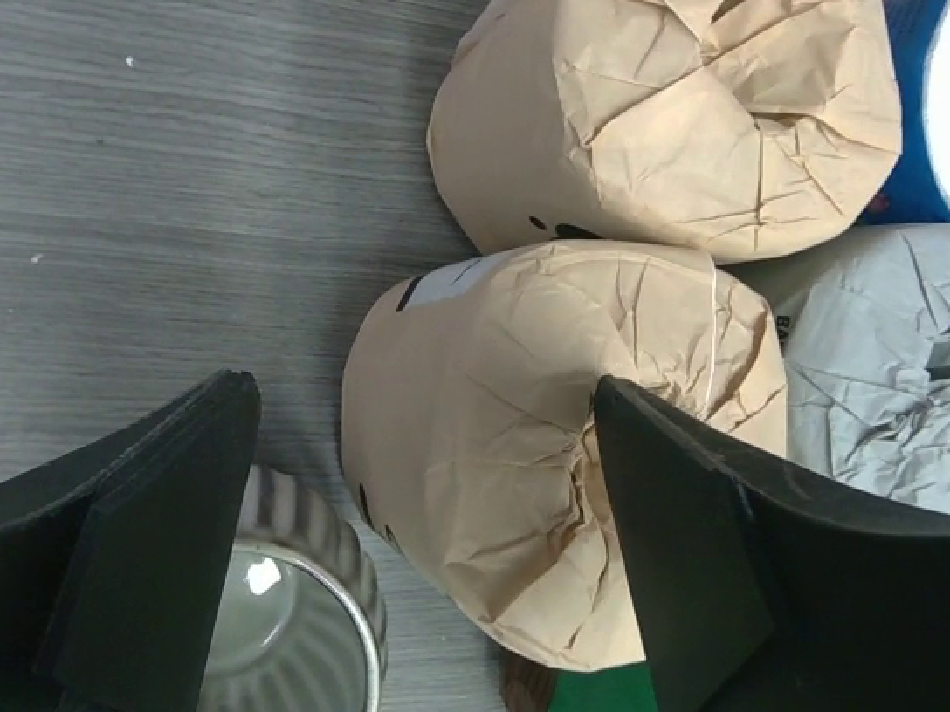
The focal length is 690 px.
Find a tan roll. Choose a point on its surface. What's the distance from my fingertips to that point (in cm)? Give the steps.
Where the fingertips would meet: at (424, 395), depth ≈ 14.9 cm
Tan roll: at (479, 360), depth ≈ 14.7 cm
Forward = object depth - fingertip depth = 14.7 - 14.9 = -0.2 cm
Right of the fingertips ≈ 1.2 cm
Down from the fingertips ≈ -0.8 cm
Straight-line distance = sqrt(forward^2 + right^2 + down^2) = sqrt((-0.2)^2 + 1.2^2 + (-0.8)^2) = 1.5 cm
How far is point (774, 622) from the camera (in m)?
0.07
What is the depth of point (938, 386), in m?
0.19
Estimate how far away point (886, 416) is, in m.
0.18
